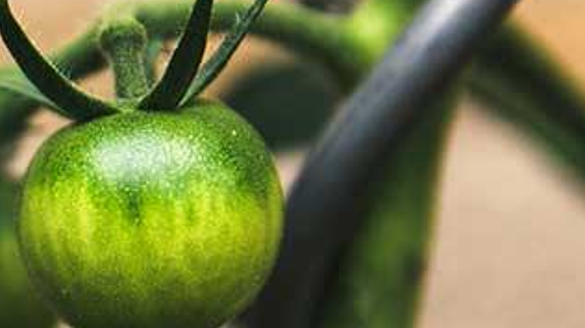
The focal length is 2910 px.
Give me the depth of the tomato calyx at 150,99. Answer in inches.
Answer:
Estimated at 10.9 in.
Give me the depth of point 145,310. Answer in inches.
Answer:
Estimated at 10.9 in.
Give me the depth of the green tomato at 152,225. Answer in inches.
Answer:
Estimated at 10.8 in.
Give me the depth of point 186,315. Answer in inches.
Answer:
Estimated at 10.9 in.
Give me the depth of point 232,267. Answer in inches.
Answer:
Estimated at 10.9 in.
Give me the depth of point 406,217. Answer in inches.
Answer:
Estimated at 13.4 in.
